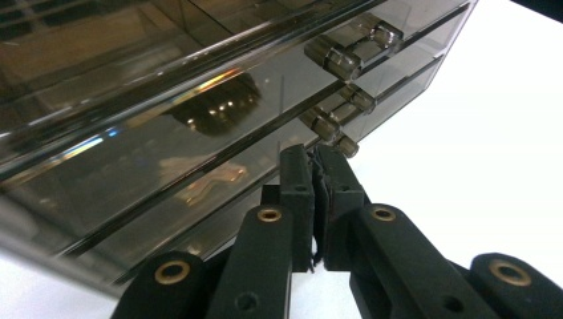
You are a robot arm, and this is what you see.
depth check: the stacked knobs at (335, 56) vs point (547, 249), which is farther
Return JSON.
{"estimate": "point (547, 249)"}
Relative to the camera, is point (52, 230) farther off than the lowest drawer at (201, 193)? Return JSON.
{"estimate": false}
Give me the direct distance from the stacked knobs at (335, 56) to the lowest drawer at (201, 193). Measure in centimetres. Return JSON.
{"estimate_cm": 6.8}
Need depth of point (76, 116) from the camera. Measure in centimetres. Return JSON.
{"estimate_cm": 6.2}
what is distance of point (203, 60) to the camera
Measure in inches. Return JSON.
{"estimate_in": 3.0}
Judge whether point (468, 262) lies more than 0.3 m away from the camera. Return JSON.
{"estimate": false}
